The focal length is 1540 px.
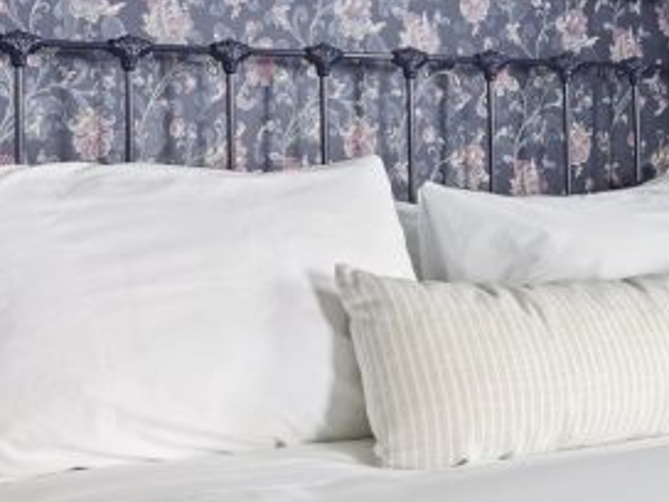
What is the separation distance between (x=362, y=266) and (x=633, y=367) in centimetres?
41

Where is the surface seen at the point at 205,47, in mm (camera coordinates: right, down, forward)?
(-221, -348, 2620)

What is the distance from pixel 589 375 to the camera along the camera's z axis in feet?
6.71

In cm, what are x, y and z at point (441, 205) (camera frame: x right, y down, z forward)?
(17, -7, 248)

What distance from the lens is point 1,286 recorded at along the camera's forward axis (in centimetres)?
198

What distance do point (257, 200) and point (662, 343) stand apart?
61 cm

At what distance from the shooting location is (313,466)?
1.93 metres

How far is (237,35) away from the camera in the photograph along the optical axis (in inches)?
106

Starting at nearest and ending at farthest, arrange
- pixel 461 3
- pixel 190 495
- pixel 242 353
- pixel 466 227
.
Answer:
1. pixel 190 495
2. pixel 242 353
3. pixel 466 227
4. pixel 461 3

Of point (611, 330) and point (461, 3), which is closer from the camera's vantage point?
point (611, 330)

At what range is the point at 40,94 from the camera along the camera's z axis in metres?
2.48

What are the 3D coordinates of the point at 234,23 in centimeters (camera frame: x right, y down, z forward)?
(-18, -40, 270)

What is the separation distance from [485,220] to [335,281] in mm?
390

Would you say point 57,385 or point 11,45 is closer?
point 57,385

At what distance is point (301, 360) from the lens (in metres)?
2.10

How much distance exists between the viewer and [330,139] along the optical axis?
2.82 m

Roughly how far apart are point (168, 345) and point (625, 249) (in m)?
0.82

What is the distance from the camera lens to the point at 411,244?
2.55 meters

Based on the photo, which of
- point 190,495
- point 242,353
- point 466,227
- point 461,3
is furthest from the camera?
point 461,3

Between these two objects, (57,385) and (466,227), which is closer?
(57,385)

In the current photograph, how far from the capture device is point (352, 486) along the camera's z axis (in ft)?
5.85

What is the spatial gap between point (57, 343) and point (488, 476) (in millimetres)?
569

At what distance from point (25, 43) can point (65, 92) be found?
5.1 inches
